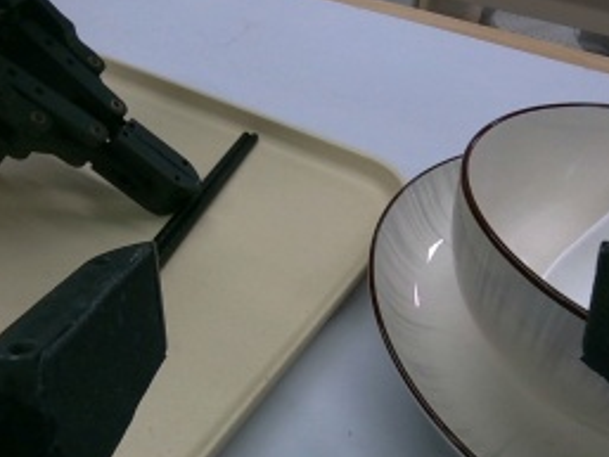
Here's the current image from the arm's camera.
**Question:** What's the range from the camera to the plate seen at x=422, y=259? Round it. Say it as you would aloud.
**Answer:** nineteen centimetres

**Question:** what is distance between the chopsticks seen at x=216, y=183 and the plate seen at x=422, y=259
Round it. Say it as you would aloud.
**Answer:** eleven centimetres

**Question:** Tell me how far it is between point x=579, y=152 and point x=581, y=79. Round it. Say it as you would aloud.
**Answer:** twenty-two centimetres

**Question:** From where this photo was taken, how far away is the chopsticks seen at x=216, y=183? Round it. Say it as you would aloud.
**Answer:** twenty-four centimetres

